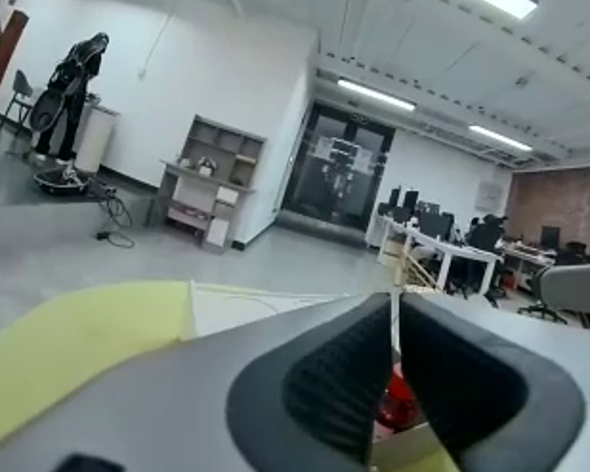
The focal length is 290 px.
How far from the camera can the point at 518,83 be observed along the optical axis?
95.50 inches

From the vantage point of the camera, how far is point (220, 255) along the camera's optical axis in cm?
321.5

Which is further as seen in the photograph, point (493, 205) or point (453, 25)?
point (493, 205)

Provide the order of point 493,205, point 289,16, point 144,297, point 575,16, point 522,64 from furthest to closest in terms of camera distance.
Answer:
point 493,205 → point 289,16 → point 522,64 → point 575,16 → point 144,297

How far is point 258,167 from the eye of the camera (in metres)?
3.375

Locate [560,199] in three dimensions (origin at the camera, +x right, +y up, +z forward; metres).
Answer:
(4.658, 0.374, 3.742)

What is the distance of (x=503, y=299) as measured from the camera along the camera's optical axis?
339.8 centimetres

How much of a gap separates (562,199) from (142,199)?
6268 millimetres

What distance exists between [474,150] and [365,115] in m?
1.941

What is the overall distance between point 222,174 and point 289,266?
1291 mm

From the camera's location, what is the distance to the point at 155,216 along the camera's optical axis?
3252mm

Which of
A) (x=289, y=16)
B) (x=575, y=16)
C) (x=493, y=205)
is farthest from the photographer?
(x=493, y=205)

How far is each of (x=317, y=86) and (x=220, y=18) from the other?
1.877 metres

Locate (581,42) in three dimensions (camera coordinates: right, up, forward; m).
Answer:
(2.505, 1.638, 1.330)

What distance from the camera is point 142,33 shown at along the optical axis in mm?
3228

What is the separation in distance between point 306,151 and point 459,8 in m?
3.171

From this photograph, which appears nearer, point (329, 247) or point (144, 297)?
point (144, 297)

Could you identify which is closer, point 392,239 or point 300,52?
point 300,52

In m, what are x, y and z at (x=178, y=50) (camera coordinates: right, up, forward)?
(-1.615, 2.179, 3.236)

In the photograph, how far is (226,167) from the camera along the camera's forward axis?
133.03 inches

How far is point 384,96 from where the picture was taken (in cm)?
352.9

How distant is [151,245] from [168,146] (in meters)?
1.304

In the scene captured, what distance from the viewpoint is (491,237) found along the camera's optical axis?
9.450 feet
